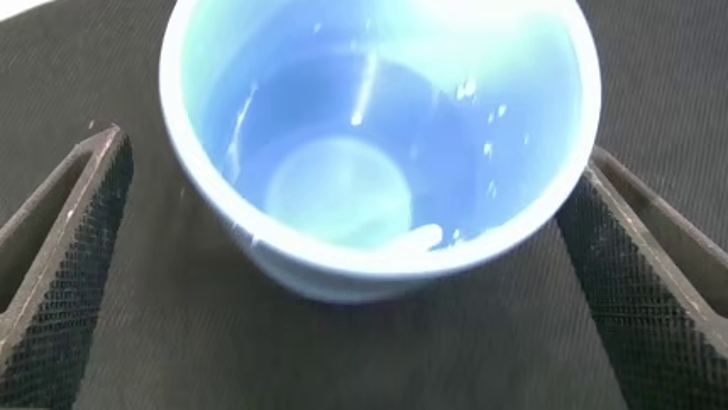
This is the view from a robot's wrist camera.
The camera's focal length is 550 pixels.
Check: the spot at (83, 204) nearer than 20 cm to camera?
Yes.
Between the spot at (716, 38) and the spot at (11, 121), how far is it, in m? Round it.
Around 0.28 m.
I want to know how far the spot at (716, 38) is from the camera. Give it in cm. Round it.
Roughly 23 cm from the viewpoint.
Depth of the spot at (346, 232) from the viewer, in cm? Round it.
Its depth is about 16 cm.
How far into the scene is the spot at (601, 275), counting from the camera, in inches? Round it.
4 in.
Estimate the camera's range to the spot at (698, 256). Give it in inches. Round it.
The camera is 4 in from the spot at (698, 256).
